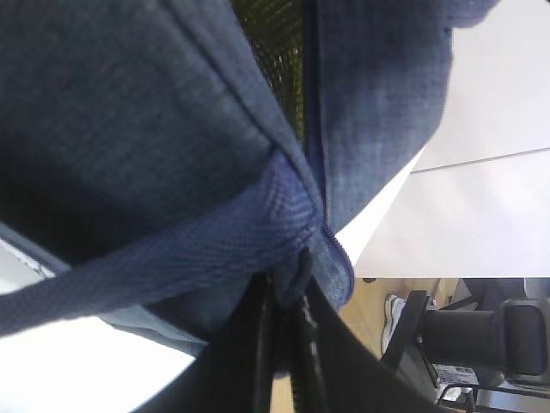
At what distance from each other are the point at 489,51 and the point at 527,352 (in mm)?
531

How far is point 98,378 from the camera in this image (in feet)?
0.78

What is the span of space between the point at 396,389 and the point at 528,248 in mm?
1154

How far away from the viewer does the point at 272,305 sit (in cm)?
10.2

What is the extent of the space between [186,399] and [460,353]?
0.56m

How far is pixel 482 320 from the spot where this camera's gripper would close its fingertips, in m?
0.52

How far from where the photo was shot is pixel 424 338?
1.829ft

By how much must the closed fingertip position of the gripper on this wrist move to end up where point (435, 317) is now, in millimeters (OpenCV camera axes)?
(210, 130, 447)

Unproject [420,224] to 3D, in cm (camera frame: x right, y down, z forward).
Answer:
(41.2, 9.0, 120.2)

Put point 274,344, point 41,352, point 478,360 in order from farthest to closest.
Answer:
point 478,360 → point 41,352 → point 274,344

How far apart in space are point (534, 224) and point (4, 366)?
3.538ft

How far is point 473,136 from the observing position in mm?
922

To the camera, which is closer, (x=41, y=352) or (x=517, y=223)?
(x=41, y=352)

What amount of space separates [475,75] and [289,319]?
0.85m

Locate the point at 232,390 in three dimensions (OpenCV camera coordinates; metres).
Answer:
(-0.007, 0.031, 0.066)

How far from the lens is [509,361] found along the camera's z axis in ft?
1.67

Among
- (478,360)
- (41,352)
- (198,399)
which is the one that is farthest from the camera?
(478,360)

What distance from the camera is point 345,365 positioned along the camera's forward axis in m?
0.07

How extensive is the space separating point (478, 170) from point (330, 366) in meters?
1.03

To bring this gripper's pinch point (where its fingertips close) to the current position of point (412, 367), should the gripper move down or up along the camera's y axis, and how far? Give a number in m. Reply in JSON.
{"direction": "down", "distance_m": 0.186}

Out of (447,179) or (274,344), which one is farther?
(447,179)

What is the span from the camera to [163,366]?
0.888 feet

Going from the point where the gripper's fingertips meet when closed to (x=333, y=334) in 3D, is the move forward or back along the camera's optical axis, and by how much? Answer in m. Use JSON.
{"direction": "back", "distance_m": 0.036}

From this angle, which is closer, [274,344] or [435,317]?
[274,344]

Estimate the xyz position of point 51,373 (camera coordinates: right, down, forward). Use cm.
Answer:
(-11.5, 9.3, 21.9)

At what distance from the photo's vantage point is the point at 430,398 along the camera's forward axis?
556 mm

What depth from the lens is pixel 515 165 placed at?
3.034ft
